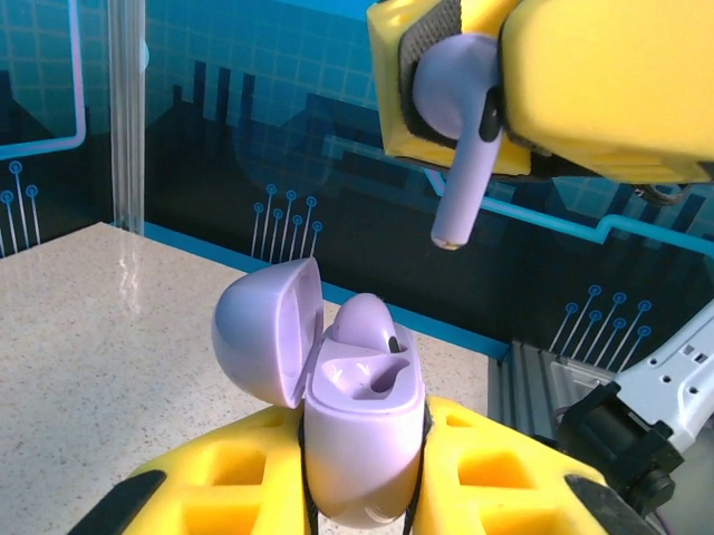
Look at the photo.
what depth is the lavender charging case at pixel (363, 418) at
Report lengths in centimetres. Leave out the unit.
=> 6.3
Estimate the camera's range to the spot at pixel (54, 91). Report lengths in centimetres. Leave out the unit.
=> 61.7
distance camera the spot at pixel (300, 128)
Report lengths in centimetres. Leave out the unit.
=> 68.0
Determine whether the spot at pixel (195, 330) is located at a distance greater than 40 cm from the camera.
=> Yes.
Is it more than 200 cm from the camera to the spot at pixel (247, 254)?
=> No.
